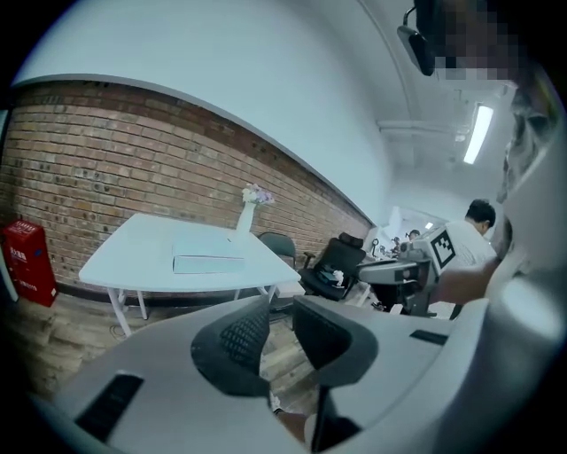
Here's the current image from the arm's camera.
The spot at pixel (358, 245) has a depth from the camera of 1654 mm.
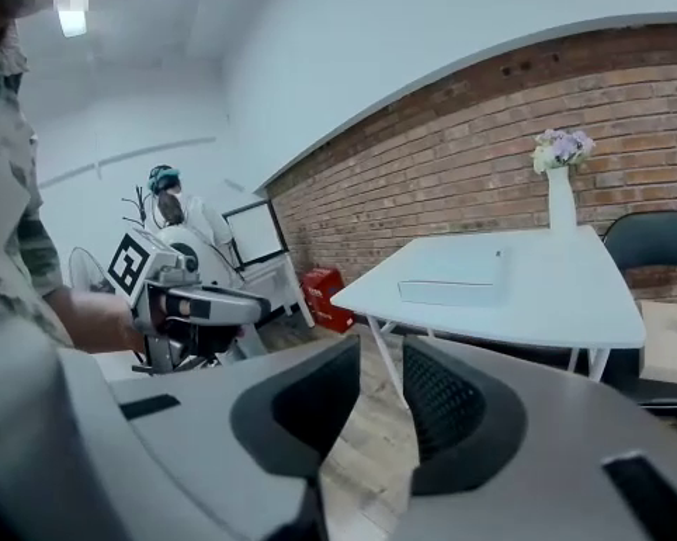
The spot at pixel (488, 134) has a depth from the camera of 588 mm.
